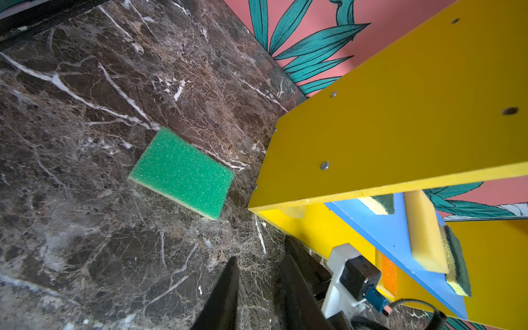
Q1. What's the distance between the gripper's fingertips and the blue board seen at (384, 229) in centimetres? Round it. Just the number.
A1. 24

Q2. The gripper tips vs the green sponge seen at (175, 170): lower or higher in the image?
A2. lower

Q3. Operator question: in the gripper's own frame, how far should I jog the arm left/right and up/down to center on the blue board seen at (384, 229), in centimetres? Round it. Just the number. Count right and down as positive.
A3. [18, 11]

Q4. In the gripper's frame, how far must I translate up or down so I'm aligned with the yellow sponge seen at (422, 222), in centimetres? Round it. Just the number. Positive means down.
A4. 13

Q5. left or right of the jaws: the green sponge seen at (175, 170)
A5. left

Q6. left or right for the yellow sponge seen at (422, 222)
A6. right

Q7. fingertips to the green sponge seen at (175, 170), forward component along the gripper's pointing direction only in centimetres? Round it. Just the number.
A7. 14

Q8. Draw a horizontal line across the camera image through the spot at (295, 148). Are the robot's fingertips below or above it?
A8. below

